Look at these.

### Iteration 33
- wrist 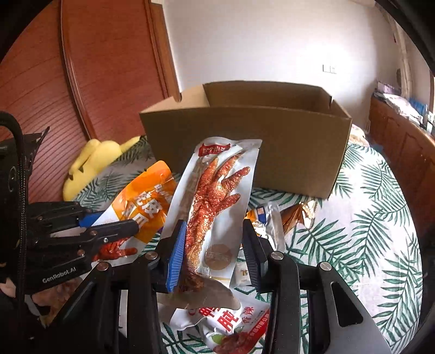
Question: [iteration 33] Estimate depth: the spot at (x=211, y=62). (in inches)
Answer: 66.3 in


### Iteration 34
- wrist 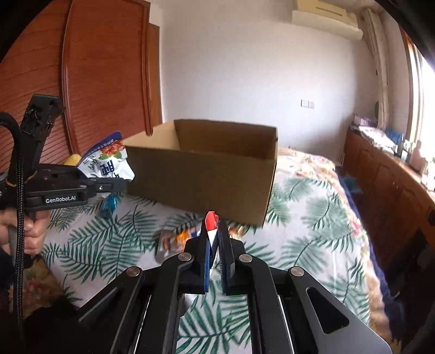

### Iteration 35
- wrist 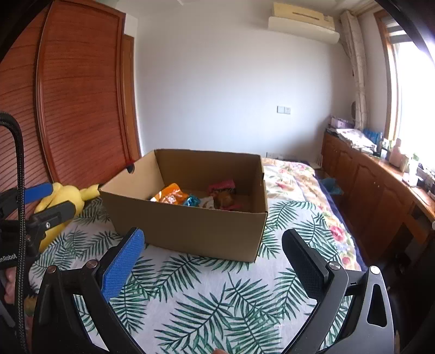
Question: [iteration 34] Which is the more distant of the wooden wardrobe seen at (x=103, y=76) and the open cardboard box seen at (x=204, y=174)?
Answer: The wooden wardrobe

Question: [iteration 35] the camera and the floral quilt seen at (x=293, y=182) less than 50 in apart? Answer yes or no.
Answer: Yes

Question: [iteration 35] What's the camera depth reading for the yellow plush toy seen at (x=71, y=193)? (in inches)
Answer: 22.1 in

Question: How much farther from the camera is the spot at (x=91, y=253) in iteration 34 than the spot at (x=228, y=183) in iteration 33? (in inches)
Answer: 2.6 in

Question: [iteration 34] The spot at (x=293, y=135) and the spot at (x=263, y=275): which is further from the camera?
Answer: The spot at (x=293, y=135)

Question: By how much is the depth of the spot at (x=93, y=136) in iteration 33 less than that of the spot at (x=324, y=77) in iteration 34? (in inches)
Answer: 25.3 in

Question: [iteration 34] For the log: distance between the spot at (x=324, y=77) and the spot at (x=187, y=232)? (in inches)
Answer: 84.2 in

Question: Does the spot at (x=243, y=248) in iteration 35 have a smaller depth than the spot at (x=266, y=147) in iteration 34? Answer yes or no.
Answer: Yes

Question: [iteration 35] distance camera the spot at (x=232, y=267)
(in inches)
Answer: 10.5 in

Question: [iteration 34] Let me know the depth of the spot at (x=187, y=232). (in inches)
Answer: 9.6 in

